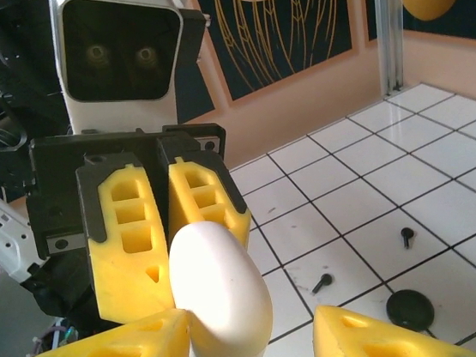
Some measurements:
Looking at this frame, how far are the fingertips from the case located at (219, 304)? Roughly 1.3 centimetres
